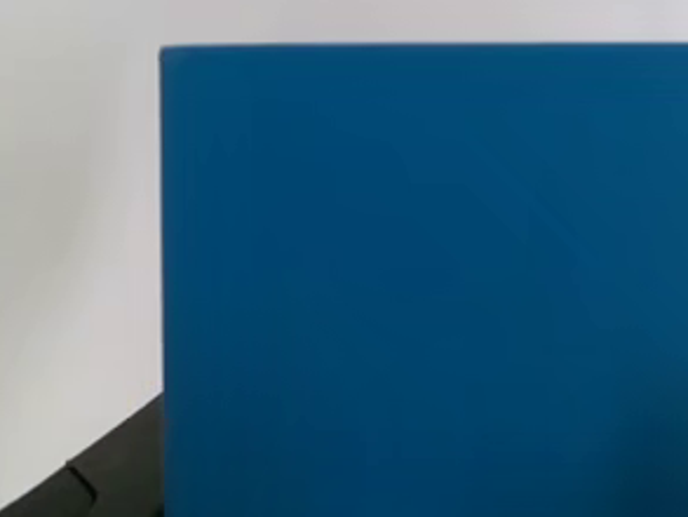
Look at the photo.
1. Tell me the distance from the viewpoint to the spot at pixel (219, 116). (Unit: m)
around 0.063 meters
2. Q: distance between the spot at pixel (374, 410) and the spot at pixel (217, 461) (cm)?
around 1.1 centimeters
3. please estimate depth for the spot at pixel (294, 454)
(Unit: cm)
around 6.3 centimeters
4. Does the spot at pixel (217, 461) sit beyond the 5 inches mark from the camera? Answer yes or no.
no
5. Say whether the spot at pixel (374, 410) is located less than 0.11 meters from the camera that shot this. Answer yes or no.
yes
